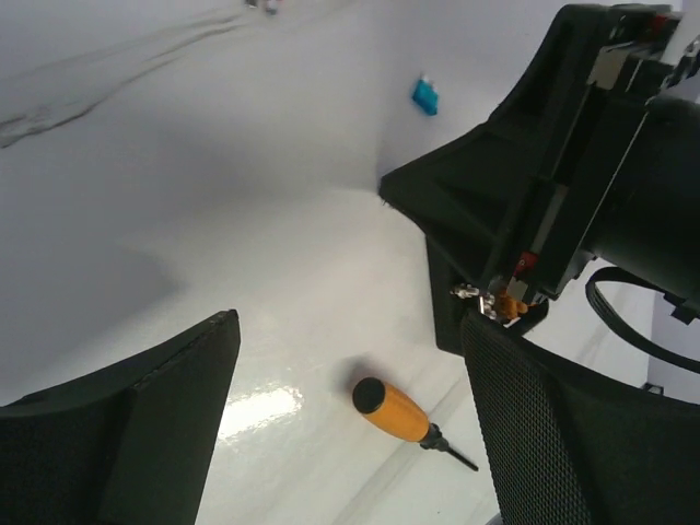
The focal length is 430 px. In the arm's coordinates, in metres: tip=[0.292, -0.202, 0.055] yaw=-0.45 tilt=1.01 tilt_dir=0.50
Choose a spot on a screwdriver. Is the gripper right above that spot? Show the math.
Screwdriver: pixel (380, 401)
Spot straight below the gripper: (260, 296)
Error right in the image: about 0.051 m
Error up in the image: about -0.057 m
Image right, in the arm's axes = (cos(yaw), sin(yaw)) = (cos(-0.45), sin(-0.45)) = (0.900, -0.435)
Image up, in the arm's axes = (-sin(yaw), cos(yaw)) = (0.435, 0.900)
Move = error right * image right + error up * image up = 0.051 * (0.900, -0.435) + (-0.057) * (0.435, 0.900) = (0.021, -0.073) m
Goal = tip + move = (0.292, -0.202) + (0.021, -0.073) = (0.313, -0.275) m
Distance to move = sqrt(0.021^2 + (-0.073)^2) = 0.076 m
Lined up (within 0.02 m)? 0.076 >= 0.02, so no
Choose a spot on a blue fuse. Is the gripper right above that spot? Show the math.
Blue fuse: pixel (427, 97)
Spot straight below the gripper: (260, 296)
Error right in the image: about 0.106 m
Error up in the image: about 0.099 m
Image right, in the arm's axes = (cos(yaw), sin(yaw)) = (cos(-0.45), sin(-0.45)) = (0.900, -0.435)
Image up, in the arm's axes = (-sin(yaw), cos(yaw)) = (0.435, 0.900)
Move = error right * image right + error up * image up = 0.106 * (0.900, -0.435) + 0.099 * (0.435, 0.900) = (0.138, 0.043) m
Goal = tip + move = (0.292, -0.202) + (0.138, 0.043) = (0.430, -0.159) m
Distance to move = sqrt(0.138^2 + 0.043^2) = 0.145 m
Lined up (within 0.02 m)? 0.145 >= 0.02, so no
